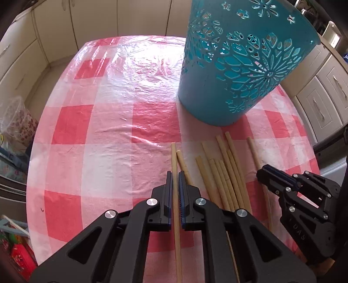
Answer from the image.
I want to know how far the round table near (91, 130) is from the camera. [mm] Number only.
133

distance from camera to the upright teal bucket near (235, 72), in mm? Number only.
85

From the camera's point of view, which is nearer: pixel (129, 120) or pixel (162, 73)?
pixel (129, 120)

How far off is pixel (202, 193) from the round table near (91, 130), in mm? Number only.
140

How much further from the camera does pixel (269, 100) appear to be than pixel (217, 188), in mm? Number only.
85

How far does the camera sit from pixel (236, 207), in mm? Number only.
123

